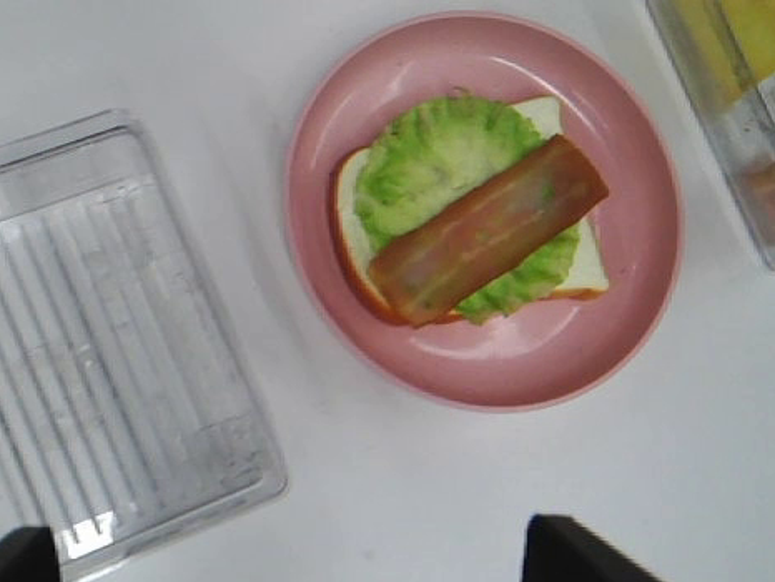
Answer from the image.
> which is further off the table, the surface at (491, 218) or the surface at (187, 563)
It's the surface at (491, 218).
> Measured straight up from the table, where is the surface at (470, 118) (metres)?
It's 0.029 m up.
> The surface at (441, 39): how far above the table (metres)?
It's 0.021 m up.
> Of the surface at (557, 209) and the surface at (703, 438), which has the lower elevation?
It's the surface at (703, 438).
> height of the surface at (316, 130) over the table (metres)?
Its height is 0.016 m.
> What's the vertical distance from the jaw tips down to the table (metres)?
The tips are 0.296 m up.
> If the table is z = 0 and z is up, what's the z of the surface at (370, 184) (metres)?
It's 0.030 m up.
